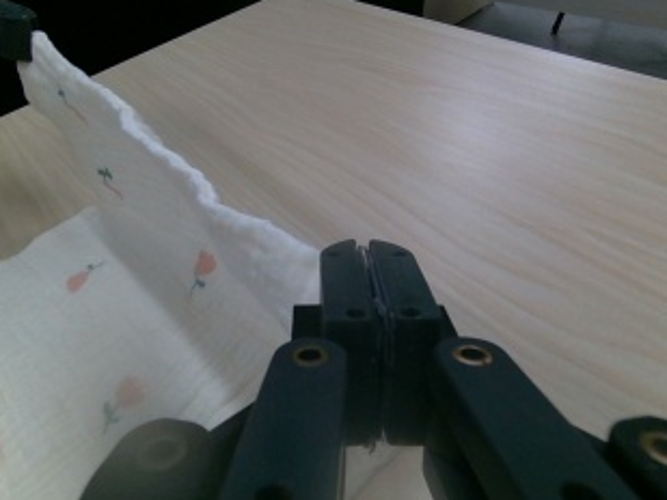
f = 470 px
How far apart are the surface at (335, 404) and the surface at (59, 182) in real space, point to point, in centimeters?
approximately 40.5 cm
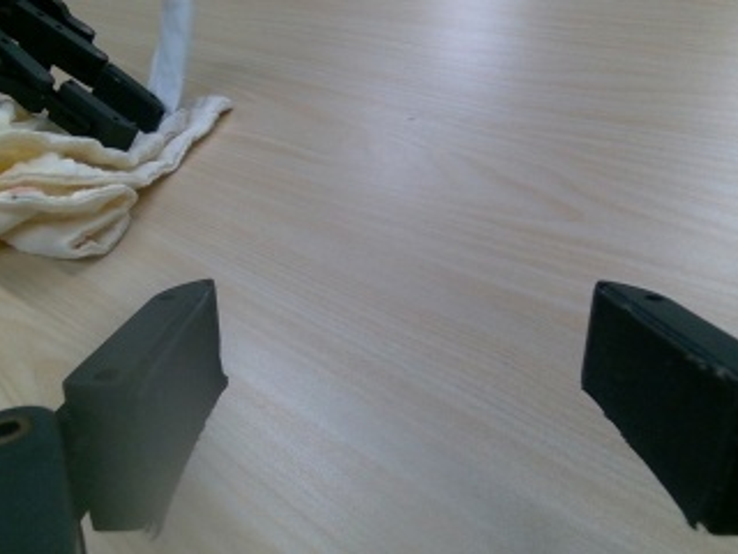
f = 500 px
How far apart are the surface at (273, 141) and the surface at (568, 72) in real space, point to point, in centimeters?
approximately 17.7 cm
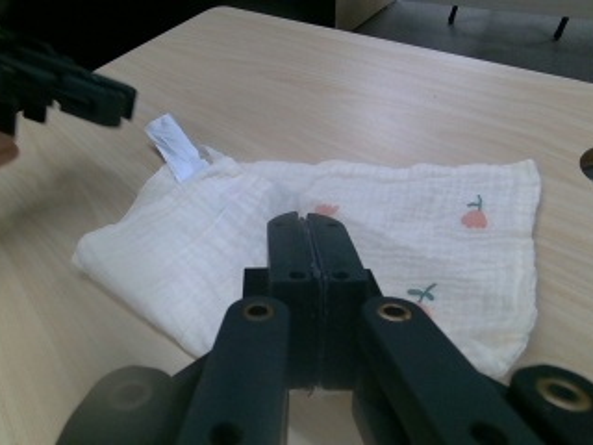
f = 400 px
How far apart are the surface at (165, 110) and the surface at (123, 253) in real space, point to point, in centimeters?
approximately 19.5 cm
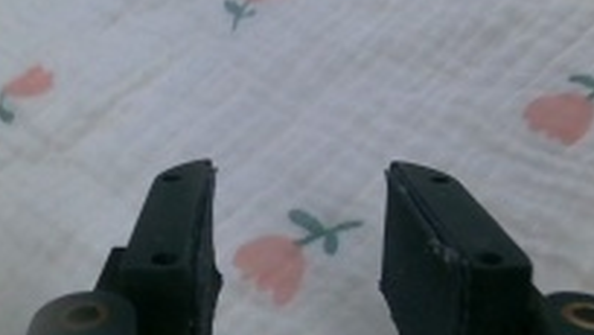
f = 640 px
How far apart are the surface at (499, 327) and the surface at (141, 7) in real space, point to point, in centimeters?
approximately 15.8 cm
